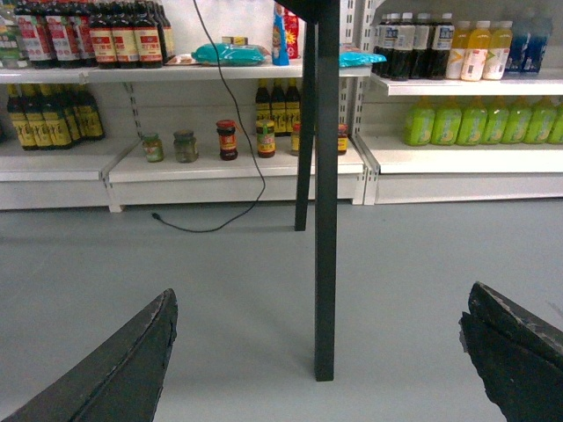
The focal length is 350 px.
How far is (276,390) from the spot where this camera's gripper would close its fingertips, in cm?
70.3

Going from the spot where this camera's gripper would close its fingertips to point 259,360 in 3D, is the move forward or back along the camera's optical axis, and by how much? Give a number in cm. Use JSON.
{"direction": "forward", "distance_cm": 67.9}

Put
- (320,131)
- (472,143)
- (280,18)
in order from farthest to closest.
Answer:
1. (472,143)
2. (280,18)
3. (320,131)

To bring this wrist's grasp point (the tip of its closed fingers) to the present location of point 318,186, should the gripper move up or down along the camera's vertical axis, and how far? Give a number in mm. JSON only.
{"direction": "up", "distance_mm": 79}

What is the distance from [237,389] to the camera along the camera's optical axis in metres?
0.721

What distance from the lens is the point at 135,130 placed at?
1590 mm

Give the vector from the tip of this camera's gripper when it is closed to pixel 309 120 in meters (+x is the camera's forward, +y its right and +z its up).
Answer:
(0.810, 0.047, 0.274)

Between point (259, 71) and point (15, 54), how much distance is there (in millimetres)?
821

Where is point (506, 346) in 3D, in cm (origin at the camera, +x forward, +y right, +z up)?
(8.2, 5.1, -3.0)

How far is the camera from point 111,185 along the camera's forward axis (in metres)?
1.282

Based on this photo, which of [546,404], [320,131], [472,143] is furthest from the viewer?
[472,143]

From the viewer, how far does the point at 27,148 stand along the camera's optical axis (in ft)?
4.658

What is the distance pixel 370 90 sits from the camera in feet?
5.061

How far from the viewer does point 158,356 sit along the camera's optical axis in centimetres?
8.6

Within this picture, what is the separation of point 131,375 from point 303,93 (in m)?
0.863

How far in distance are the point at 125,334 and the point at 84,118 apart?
1.697m

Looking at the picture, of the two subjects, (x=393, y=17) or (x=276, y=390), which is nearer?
(x=276, y=390)

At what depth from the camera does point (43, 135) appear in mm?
1394

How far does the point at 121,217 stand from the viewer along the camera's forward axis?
1.318 metres

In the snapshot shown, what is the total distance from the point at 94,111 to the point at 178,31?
1.631 ft

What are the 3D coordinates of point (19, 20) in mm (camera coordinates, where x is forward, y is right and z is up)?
(1128, -864, 637)

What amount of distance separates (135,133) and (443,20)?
1.334 m

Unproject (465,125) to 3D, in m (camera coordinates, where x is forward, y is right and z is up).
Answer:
(1.418, 0.722, 0.376)

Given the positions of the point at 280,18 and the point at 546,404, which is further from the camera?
the point at 280,18

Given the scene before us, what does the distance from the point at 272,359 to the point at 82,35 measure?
1241 millimetres

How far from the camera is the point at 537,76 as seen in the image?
1375mm

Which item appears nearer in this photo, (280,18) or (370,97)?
(280,18)
